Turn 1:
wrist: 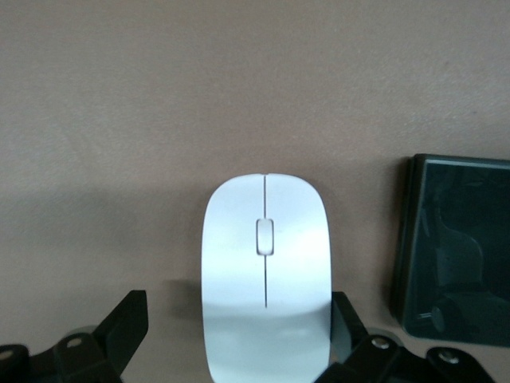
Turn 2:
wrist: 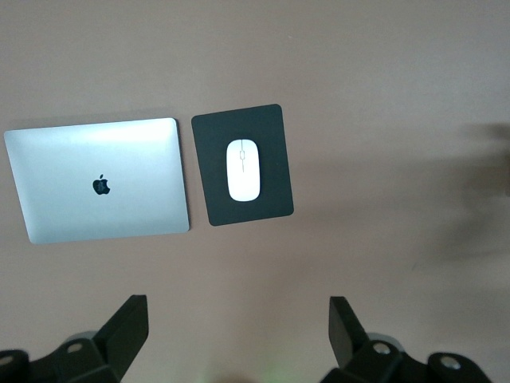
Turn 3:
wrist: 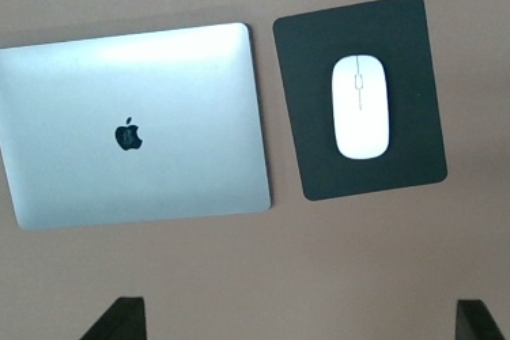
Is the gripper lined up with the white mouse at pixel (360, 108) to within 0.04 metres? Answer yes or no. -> no
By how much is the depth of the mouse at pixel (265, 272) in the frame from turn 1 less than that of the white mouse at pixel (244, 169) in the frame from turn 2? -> 0.428 metres
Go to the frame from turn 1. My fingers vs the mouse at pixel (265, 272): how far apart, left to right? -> right 0.014 metres
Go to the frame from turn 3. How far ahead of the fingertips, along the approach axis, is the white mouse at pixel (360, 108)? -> 0.406 metres
